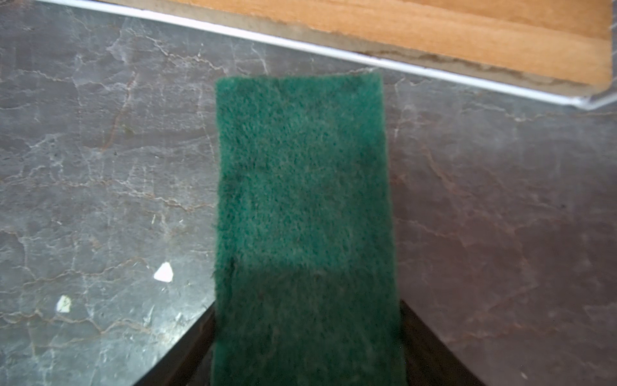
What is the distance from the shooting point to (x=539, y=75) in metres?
0.095

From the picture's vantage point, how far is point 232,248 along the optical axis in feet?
0.310

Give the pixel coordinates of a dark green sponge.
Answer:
(300, 187)

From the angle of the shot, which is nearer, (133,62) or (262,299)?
(262,299)

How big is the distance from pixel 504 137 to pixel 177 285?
0.557 feet

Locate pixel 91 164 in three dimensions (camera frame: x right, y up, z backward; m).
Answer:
(-0.108, 0.011, -0.109)

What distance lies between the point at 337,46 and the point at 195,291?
0.127m

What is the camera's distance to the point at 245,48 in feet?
0.377

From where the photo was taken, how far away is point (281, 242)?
0.095 m

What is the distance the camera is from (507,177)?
10.3 centimetres

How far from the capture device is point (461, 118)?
0.108 m

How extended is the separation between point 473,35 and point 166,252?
169 mm

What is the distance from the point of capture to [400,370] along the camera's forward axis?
8.5cm

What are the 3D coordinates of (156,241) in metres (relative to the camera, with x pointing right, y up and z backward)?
(-0.071, -0.024, -0.104)

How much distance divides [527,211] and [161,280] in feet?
0.568

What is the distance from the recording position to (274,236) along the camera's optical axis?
0.095 metres
